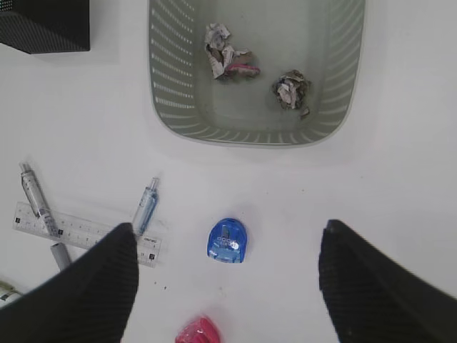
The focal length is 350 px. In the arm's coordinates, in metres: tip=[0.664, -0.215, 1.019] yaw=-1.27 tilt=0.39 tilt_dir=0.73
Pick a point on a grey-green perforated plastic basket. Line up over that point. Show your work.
Grey-green perforated plastic basket: pixel (308, 36)
Where the gripper would land: (260, 166)
Offset right in the picture ≈ 0.045 m
Offset up in the picture ≈ 0.125 m
Picture right, in the arm's axes = (cos(yaw), sin(yaw)) = (cos(-1.27), sin(-1.27)) = (0.296, -0.955)
Picture up, in the arm's axes = (-sin(yaw), cos(yaw)) = (0.955, 0.296)
Move = offset right · picture right + offset up · picture up = 0.045 · (0.296, -0.955) + 0.125 · (0.955, 0.296) = (0.133, -0.006) m
New position = tip + move = (0.664, -0.215) + (0.133, -0.006) = (0.797, -0.221) m
Length of the move = √(0.133² + (-0.006)²) = 0.133 m
Lined up already (within 0.02 m)? 0.133 ≥ 0.02, so no
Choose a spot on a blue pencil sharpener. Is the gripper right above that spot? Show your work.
Blue pencil sharpener: pixel (227, 241)
Where the gripper would land: (260, 166)
Offset right in the picture ≈ -0.030 m
Offset up in the picture ≈ -0.068 m
Picture right, in the arm's axes = (cos(yaw), sin(yaw)) = (cos(-1.27), sin(-1.27)) = (0.296, -0.955)
Picture up, in the arm's axes = (-sin(yaw), cos(yaw)) = (0.955, 0.296)
Move = offset right · picture right + offset up · picture up = -0.030 · (0.296, -0.955) + (-0.068) · (0.955, 0.296) = (-0.074, 0.009) m
New position = tip + move = (0.664, -0.215) + (-0.074, 0.009) = (0.590, -0.206) m
Length of the move = √((-0.074)² + 0.009²) = 0.075 m
Lined up (within 0.02 m)? 0.075 ≥ 0.02, so no
